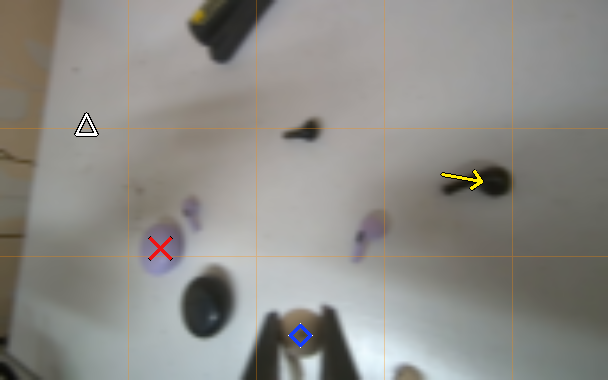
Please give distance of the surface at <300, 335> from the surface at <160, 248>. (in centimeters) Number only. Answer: 21
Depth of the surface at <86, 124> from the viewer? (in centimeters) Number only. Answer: 37
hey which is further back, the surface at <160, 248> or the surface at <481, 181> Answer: surface at <160, 248>
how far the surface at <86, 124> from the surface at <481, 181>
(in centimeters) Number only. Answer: 51
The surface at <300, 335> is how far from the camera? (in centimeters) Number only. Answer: 8
